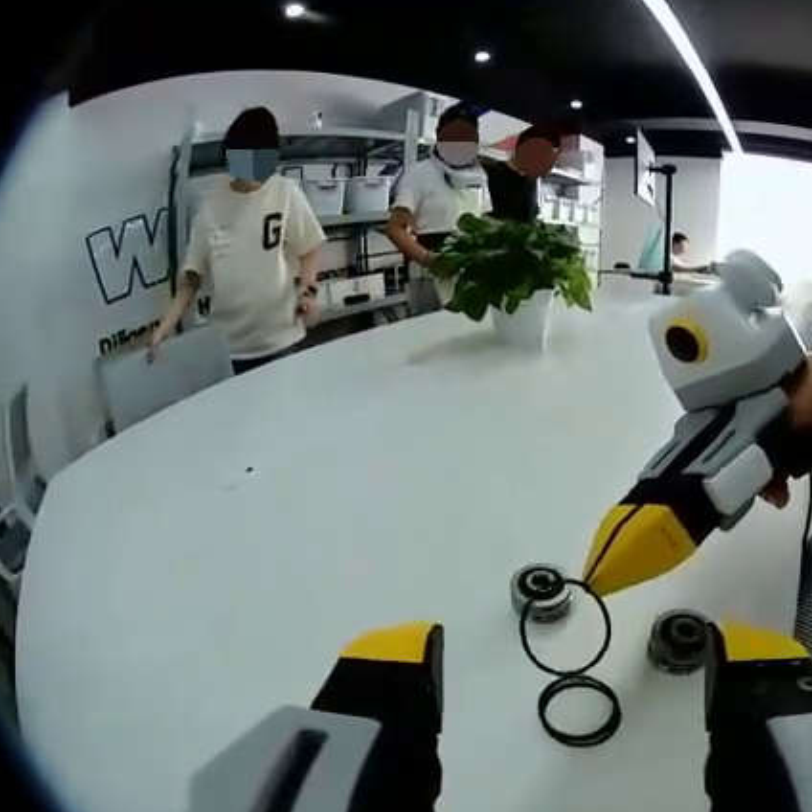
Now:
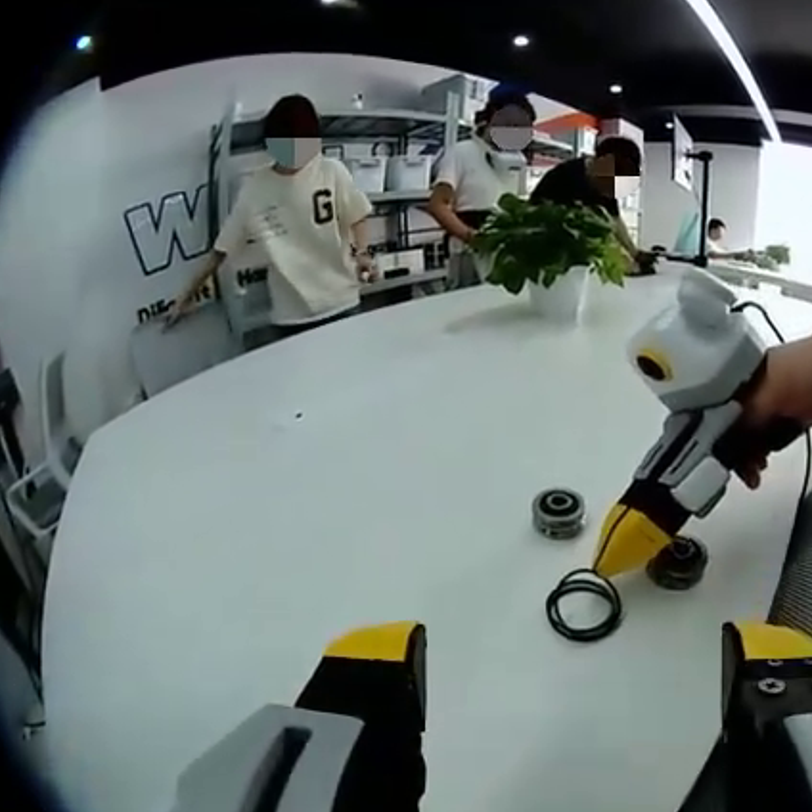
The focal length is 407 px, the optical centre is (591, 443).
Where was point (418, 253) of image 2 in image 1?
[378, 278]
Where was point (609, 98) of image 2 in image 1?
[569, 114]
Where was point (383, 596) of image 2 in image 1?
hidden
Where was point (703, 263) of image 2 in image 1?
[669, 277]
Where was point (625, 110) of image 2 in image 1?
[585, 125]
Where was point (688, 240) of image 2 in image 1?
[652, 256]
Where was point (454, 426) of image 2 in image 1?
[415, 479]
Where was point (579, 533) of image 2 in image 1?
[565, 613]
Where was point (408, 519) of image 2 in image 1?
[370, 601]
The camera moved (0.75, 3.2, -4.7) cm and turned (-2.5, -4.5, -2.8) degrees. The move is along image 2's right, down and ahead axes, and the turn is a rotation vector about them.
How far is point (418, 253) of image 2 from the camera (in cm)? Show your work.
Match in image 1: (378, 278)
Lens distortion: too large to triangulate
Depth ≈ 240.0 cm
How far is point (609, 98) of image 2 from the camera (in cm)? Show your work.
Match in image 1: (569, 114)
Lens distortion: too large to triangulate
Depth ≈ 342.3 cm
